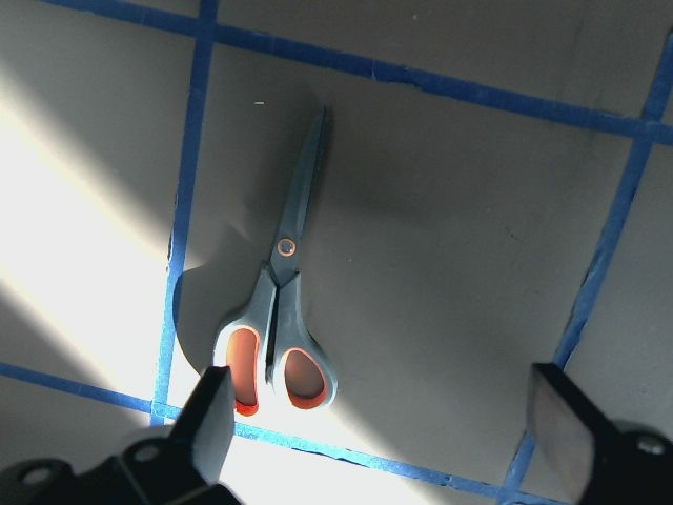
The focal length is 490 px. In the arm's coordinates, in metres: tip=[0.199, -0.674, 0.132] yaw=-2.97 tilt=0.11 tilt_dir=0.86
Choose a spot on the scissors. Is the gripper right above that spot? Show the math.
Scissors: at (267, 346)
Going straight down, the gripper lands at: (387, 256)
Offset right in the image ≈ -0.071 m
Offset up in the image ≈ -0.055 m
Image right, in the arm's axes = (cos(yaw), sin(yaw)) = (cos(-2.97), sin(-2.97)) = (-0.985, -0.171)
Image up, in the arm's axes = (-sin(yaw), cos(yaw)) = (0.171, -0.985)
Move = offset right × image right + offset up × image up = -0.071 × (-0.985, -0.171) + (-0.055) × (0.171, -0.985) = (0.061, 0.066) m
New position = tip + move = (0.199, -0.674) + (0.061, 0.066) = (0.260, -0.608) m
Distance to move = √(0.061² + 0.066²) = 0.090 m
Lined up (within 0.02 m)? 0.090 ≥ 0.02, so no
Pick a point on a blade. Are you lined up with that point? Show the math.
Blade: at (284, 262)
Going straight down, the gripper lands at: (387, 256)
Offset right in the image ≈ -0.059 m
Offset up in the image ≈ -0.002 m
Image right, in the arm's axes = (cos(yaw), sin(yaw)) = (cos(-2.97), sin(-2.97)) = (-0.985, -0.171)
Image up, in the arm's axes = (-sin(yaw), cos(yaw)) = (0.171, -0.985)
Move = offset right × image right + offset up × image up = -0.059 × (-0.985, -0.171) + (-0.002) × (0.171, -0.985) = (0.058, 0.012) m
New position = tip + move = (0.199, -0.674) + (0.058, 0.012) = (0.257, -0.662) m
Distance to move = √(0.058² + 0.012²) = 0.059 m
Lined up (within 0.02 m)? 0.059 ≥ 0.02, so no
